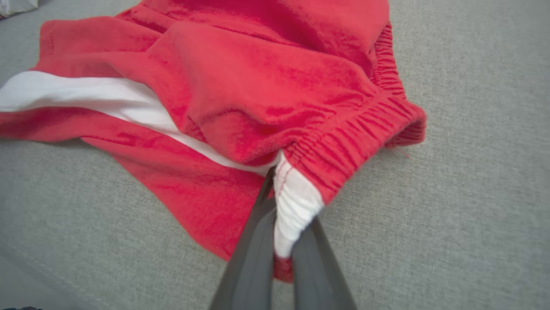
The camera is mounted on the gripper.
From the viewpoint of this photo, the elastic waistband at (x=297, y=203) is 7.0 cm away.
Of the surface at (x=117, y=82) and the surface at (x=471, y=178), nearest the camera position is the surface at (x=471, y=178).
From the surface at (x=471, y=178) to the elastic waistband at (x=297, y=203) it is 11.1 cm.
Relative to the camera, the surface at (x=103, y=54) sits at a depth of 14.3 cm.
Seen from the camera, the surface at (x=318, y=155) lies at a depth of 7.3 cm.
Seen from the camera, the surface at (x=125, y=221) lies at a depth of 12.6 cm.
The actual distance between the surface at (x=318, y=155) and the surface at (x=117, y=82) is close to 14.3 cm.
